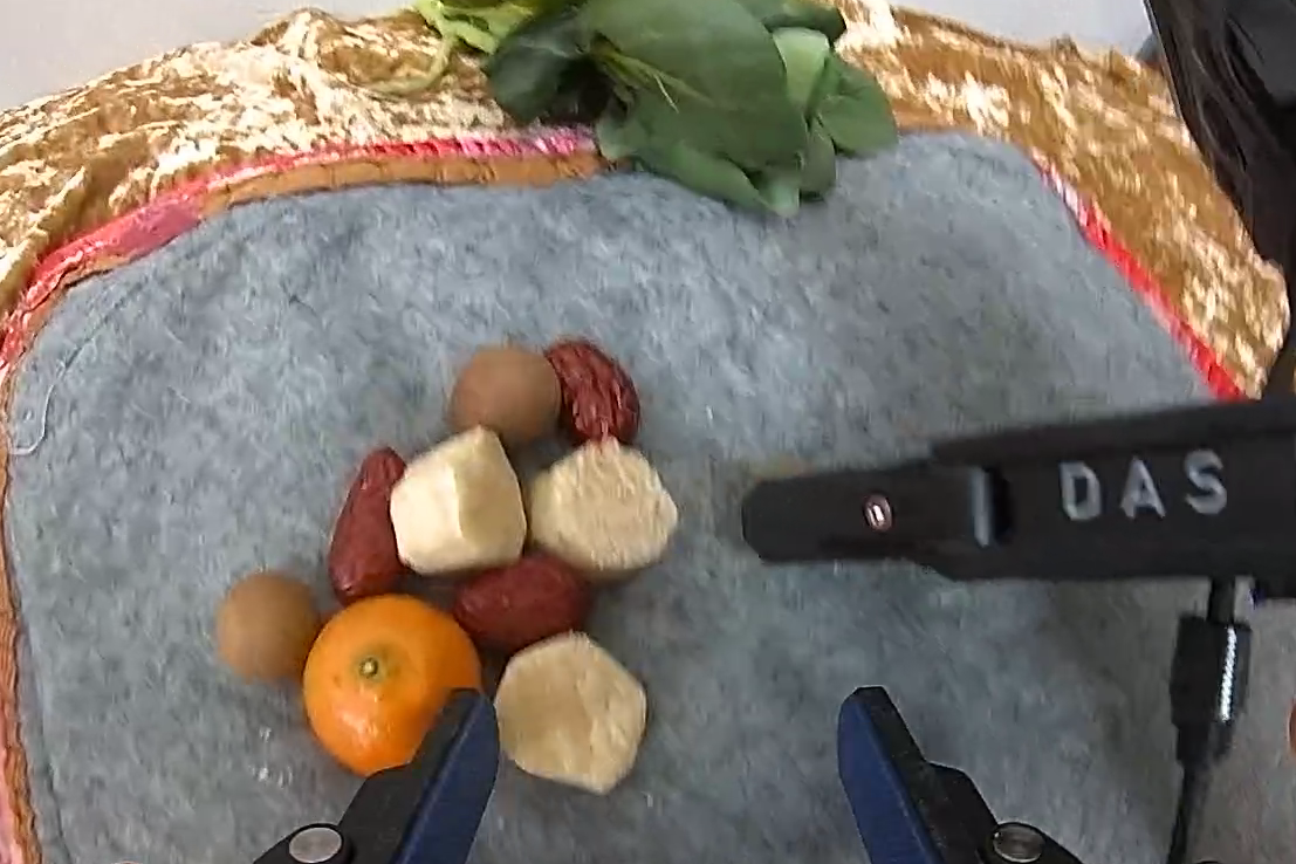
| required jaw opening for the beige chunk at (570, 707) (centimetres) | 2.8 |
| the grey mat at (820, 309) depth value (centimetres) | 19.8 |
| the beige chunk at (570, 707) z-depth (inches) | 5.0 |
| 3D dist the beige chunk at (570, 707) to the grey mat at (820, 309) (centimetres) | 13.3 |
